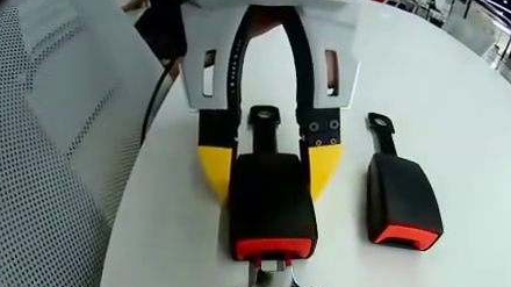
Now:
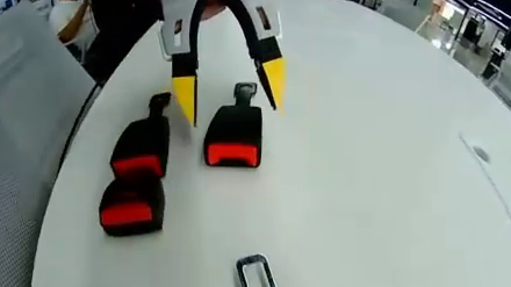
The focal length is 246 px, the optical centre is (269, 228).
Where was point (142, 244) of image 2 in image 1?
out of view
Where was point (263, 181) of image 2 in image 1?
[422, 260]
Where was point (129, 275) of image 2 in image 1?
out of view
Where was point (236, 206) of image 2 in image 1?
out of view
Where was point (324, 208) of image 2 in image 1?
out of view
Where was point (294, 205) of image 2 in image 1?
out of view
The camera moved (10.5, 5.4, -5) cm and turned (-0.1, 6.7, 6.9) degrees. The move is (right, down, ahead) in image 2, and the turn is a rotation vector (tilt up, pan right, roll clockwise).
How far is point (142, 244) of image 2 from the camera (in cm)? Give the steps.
Same point in image 1: out of view, so can't triangulate
Depth ≈ 18.0 cm
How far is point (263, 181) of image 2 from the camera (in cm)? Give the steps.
Same point in image 1: (422, 260)
Lens distortion: too large to triangulate
Depth ≈ 22.3 cm
